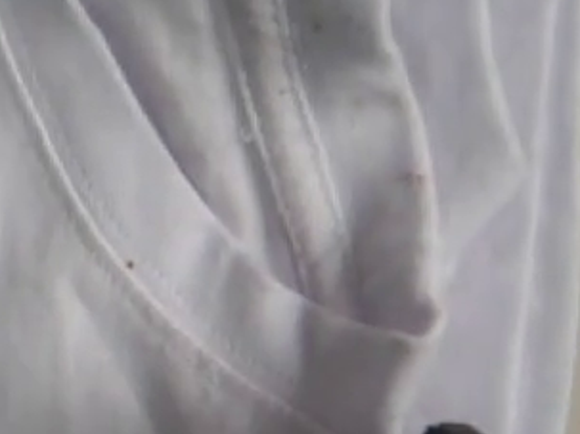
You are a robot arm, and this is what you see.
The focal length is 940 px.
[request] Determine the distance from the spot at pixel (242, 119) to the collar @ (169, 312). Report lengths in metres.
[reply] The distance from the spot at pixel (242, 119) to the collar @ (169, 312) is 0.035 m.
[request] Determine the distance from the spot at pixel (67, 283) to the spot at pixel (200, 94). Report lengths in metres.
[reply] The distance from the spot at pixel (67, 283) to the spot at pixel (200, 94) is 0.041 m.
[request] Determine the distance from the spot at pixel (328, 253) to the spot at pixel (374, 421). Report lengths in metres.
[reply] The distance from the spot at pixel (328, 253) to the spot at pixel (374, 421) is 0.028 m.
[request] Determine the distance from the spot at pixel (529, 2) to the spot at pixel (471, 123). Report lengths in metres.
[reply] The distance from the spot at pixel (529, 2) to the spot at pixel (471, 123) is 0.021 m.
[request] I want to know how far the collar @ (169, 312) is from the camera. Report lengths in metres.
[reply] The distance from the camera to the collar @ (169, 312) is 0.158 m.
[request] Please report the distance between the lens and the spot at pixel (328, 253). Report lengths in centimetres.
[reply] The z-distance from the camera to the spot at pixel (328, 253) is 15.5 cm.
